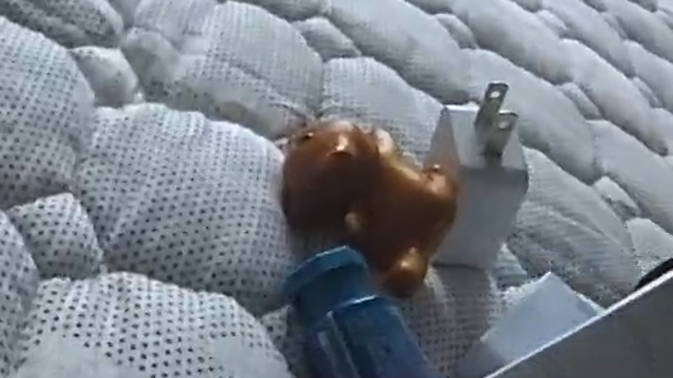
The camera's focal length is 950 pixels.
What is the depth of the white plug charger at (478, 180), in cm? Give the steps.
Real size ~ 4.9 cm
Edge pixels: (474, 107), (483, 268)
Apparent size = sqrt((483 - 474)**2 + (268 - 107)**2) = 161 px
Distance from the camera = focal length * real size / apparent size = 950 * 4.9 / 161 = 28.9 cm
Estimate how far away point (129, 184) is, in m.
0.248
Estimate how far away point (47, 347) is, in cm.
19.4
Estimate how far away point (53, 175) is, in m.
0.232
